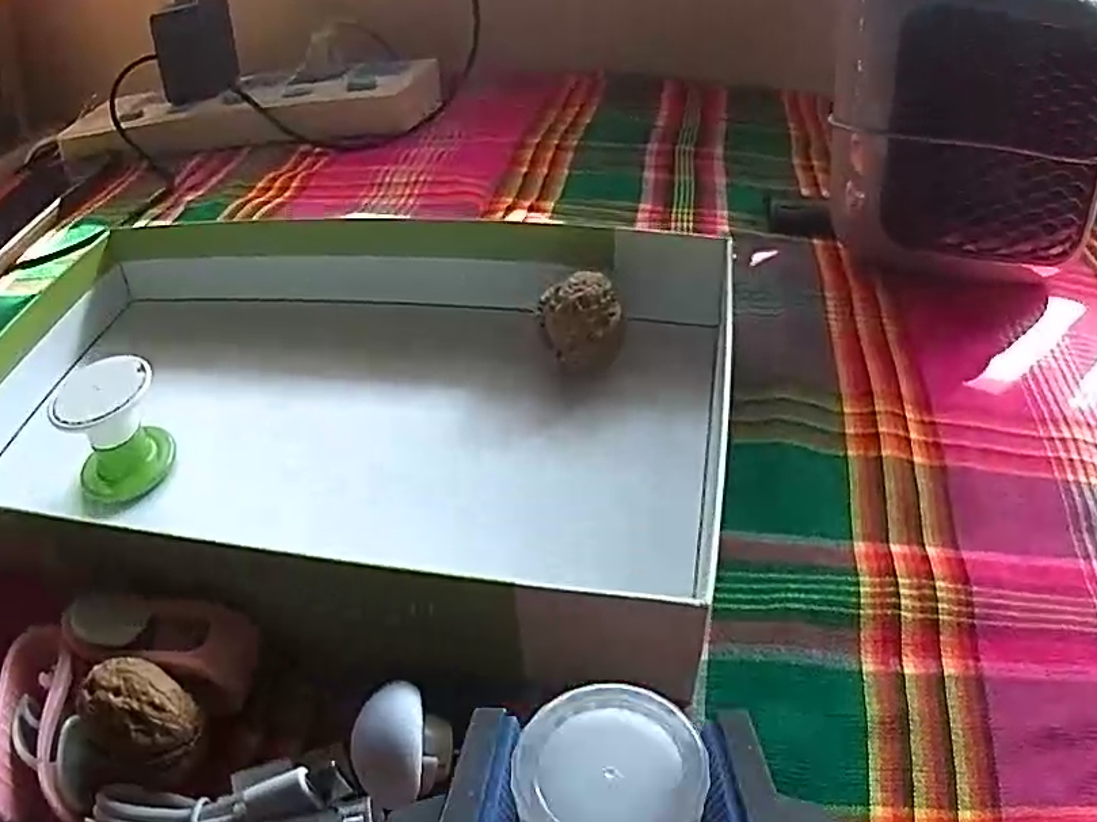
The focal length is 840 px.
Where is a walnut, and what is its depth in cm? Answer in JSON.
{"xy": [579, 311], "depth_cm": 23.9}
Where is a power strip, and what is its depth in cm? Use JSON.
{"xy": [376, 96], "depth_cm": 40.4}
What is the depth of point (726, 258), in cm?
25.3
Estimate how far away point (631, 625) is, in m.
0.163
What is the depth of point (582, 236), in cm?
25.8
